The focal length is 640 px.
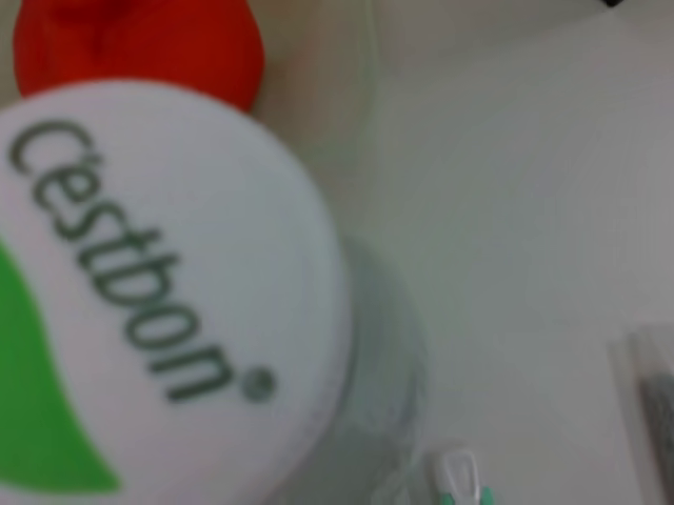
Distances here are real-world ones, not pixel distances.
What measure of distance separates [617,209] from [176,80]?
150mm

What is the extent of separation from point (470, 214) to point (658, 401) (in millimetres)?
82

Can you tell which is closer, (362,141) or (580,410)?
(580,410)

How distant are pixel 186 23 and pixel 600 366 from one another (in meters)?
0.165

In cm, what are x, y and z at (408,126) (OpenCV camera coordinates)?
(2.8, -4.6, 23.0)

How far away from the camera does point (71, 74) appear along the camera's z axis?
18.2 cm

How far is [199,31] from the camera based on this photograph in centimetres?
19.1

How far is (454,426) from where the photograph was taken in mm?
203

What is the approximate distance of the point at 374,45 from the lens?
239 mm

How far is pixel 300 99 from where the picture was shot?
0.233m

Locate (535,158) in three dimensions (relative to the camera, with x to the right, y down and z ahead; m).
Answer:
(0.072, -0.034, 0.225)

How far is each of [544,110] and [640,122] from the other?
0.033 m

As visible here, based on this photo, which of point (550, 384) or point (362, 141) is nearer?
point (550, 384)

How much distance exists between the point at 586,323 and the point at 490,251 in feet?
0.124

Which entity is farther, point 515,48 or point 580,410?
point 515,48

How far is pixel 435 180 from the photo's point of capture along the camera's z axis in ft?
0.736

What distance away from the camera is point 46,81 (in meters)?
0.186

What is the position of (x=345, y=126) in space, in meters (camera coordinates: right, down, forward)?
(0.006, -0.046, 0.231)

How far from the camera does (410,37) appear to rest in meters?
0.239

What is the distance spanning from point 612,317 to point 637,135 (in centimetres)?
6.6

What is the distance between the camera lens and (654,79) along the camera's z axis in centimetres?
23.1
